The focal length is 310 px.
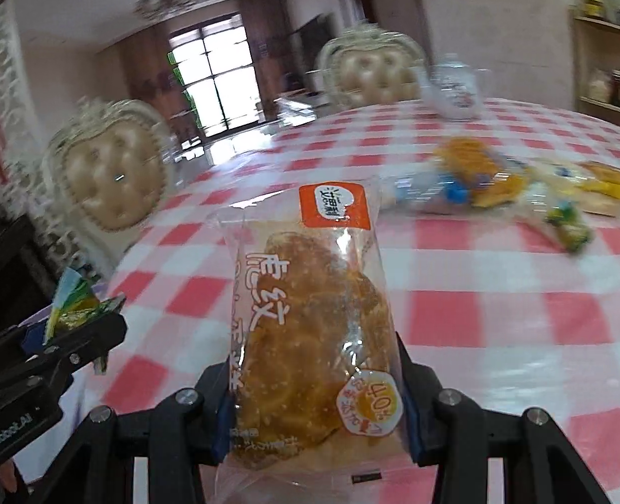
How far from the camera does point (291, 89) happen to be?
4.472 meters

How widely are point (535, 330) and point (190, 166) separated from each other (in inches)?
171.26

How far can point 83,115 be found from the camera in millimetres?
807

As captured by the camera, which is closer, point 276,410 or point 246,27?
point 276,410

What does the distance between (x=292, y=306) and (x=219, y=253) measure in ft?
0.871

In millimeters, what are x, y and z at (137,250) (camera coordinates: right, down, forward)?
(-253, -4, 403)

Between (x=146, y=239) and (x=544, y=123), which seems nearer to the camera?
(x=146, y=239)

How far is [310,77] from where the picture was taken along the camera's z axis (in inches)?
155.05

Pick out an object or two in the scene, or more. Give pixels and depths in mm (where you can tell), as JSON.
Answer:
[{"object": "clear-wrapped bread packet", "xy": [310, 344]}, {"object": "pea packet", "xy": [75, 307], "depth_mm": 137}]

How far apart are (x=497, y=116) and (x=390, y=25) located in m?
2.041

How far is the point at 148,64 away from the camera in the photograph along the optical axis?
3.852 meters

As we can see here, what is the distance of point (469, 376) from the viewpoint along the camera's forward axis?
163mm

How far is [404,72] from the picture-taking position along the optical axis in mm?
1199

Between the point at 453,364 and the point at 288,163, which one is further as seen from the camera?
the point at 288,163

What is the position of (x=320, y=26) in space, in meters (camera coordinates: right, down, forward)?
(0.094, -2.637, 2.897)

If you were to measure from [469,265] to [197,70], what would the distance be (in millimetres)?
5358

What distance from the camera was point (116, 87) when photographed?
3.764 meters

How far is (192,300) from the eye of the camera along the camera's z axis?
282 mm
